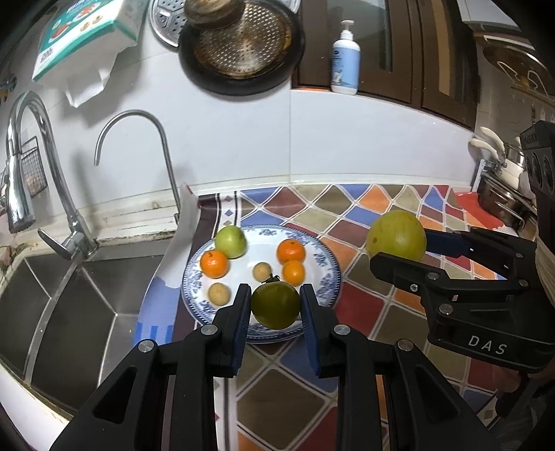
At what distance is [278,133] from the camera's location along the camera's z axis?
0.39m

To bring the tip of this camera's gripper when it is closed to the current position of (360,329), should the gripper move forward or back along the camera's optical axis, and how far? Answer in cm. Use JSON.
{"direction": "forward", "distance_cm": 9.1}

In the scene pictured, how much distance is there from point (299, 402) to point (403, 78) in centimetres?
71.2

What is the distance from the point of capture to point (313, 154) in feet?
1.41

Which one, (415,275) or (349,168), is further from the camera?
(349,168)

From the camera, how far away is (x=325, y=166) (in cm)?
45.1

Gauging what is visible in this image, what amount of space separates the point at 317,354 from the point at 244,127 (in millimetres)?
406

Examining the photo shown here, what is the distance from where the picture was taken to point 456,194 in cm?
52.7

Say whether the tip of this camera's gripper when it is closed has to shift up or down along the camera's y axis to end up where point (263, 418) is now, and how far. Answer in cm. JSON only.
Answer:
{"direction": "down", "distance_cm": 13.5}

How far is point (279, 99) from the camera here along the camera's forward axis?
13.77 inches

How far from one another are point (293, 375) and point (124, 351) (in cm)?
23.0

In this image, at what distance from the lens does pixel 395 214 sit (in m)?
0.14

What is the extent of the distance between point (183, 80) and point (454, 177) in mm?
818

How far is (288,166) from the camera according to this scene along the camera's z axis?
1.439ft

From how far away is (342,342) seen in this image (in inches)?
2.77

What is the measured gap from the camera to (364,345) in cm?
6.7

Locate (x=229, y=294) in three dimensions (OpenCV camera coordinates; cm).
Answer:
(-5.7, 7.4, 25.9)

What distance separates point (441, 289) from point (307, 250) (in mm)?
251

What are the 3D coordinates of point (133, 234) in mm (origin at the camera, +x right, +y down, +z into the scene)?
(-312, -3, 396)

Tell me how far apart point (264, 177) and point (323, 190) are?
131 mm

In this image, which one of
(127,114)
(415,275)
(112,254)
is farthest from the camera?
(112,254)

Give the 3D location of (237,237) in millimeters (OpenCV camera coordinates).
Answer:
(-55, 3, 305)

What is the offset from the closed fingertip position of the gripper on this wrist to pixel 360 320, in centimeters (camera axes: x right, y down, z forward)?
(10.5, 6.8, 10.1)

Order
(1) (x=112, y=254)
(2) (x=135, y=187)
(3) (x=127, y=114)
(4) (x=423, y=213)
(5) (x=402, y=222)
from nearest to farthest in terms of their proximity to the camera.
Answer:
(5) (x=402, y=222) < (3) (x=127, y=114) < (1) (x=112, y=254) < (2) (x=135, y=187) < (4) (x=423, y=213)

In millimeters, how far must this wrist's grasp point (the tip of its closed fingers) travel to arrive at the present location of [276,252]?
175

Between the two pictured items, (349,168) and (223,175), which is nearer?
(223,175)

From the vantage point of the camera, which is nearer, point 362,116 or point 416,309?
point 416,309
